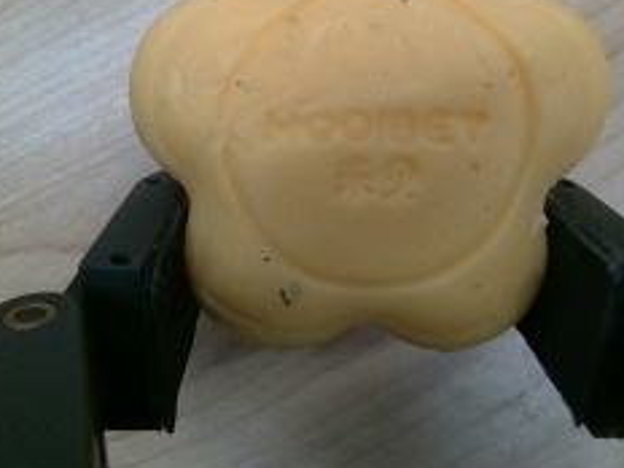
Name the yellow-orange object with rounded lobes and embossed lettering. A bar of soap
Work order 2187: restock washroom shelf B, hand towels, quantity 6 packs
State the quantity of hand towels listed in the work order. 6 packs
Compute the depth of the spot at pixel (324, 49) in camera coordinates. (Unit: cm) about 6.0 centimetres
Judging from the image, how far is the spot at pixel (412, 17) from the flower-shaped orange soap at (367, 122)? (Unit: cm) about 1.2 centimetres
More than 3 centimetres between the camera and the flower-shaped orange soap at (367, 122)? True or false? true
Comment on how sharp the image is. The image is rather soft and low in resolution, so fine details look slightly blurred.
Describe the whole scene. A yellow-orange, flower-shaped bar of soap with embossed lettering sits between two black gripper fingers. Behind it is a pale surface with a wood-grain pattern. A few small dark specks mark the face of the bar.
